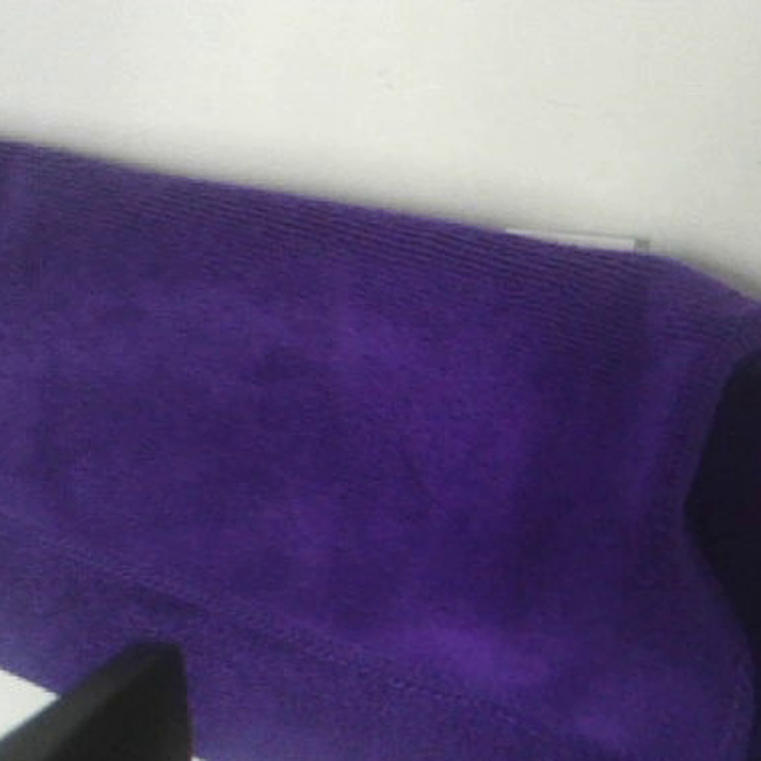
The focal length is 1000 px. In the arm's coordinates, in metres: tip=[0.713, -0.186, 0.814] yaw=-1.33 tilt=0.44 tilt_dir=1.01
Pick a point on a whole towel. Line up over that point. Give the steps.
Whole towel: pixel (512, 532)
Spot straight below the gripper: (606, 609)
Offset right in the picture: about -0.018 m
Offset up in the picture: about 0.013 m
Picture right, in the arm's axes = (cos(yaw), sin(yaw)) = (cos(-1.33), sin(-1.33)) = (0.238, -0.971)
Picture up, in the arm's axes = (-sin(yaw), cos(yaw)) = (0.971, 0.238)
Move = offset right * picture right + offset up * picture up = -0.018 * (0.238, -0.971) + 0.013 * (0.971, 0.238) = (0.008, 0.021) m
Target = tip + move = (0.713, -0.186) + (0.008, 0.021) = (0.721, -0.165) m
Length of the move = sqrt(0.008^2 + 0.021^2) = 0.022 m
Lined up already (within 0.02 m)? 0.022 >= 0.02, so no
